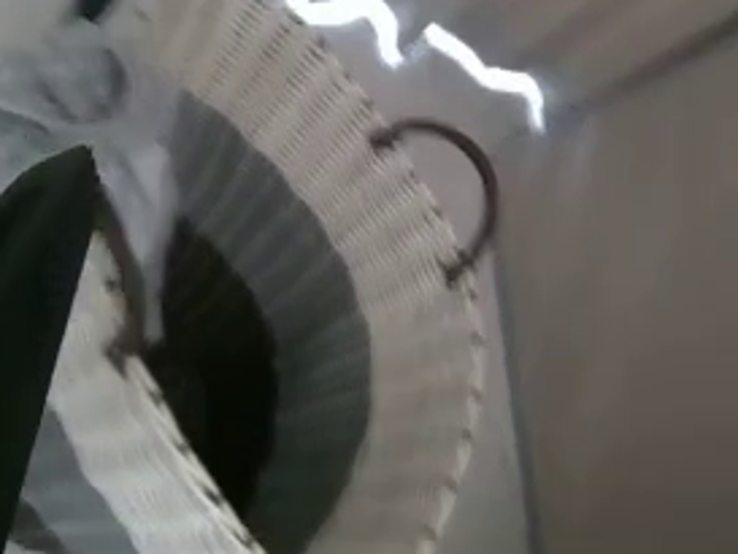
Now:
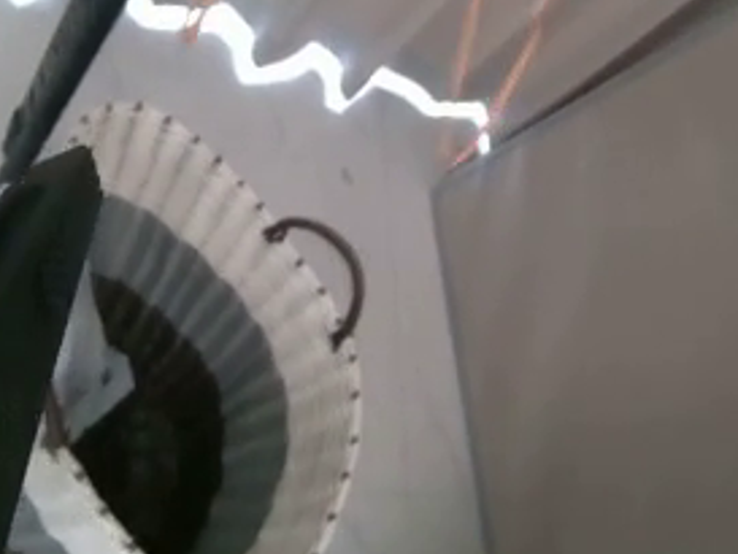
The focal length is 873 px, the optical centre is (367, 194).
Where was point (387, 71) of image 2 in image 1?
[441, 31]
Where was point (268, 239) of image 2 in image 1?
[375, 146]
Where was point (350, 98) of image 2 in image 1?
[404, 54]
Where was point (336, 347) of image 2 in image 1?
[451, 284]
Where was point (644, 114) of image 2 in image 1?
out of view
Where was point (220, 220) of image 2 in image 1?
[311, 121]
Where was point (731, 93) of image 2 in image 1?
out of view
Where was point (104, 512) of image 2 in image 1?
[182, 448]
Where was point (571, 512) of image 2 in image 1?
[638, 521]
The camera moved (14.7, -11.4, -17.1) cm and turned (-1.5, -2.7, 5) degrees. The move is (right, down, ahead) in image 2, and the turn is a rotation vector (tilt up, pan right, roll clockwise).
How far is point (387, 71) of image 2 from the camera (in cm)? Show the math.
Match in image 1: (441, 31)
Lens distortion: small
Without the rotation = (441, 31) rotated by (1.5, 2.7, -5) degrees = (467, -1)
Disparity in x = 467 - 387 = 80 px
Pixels from centre = 467 - 367 = 100 px
Depth = (focal length * move right - pixels from centre * move ahead) / disparity = (873 * 14.7 - 100 * (-17.1)) / 80 = (12833.1 - (-1710)) / 80 = 14543.1 / 80 = 181.8 cm
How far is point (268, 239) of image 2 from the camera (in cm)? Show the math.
Match in image 1: (375, 146)
Lens distortion: small
Without the rotation = (375, 146) rotated by (1.5, 2.7, -5) degrees = (411, 121)
Disparity in x = 411 - 268 = 143 px
Pixels from centre = 411 - 367 = 44 px
Depth = (focal length * move right - pixels from centre * move ahead) / disparity = (873 * 14.7 - 44 * (-17.1)) / 143 = (12833.1 - (-752.4)) / 143 = 13585.5 / 143 = 95.0 cm
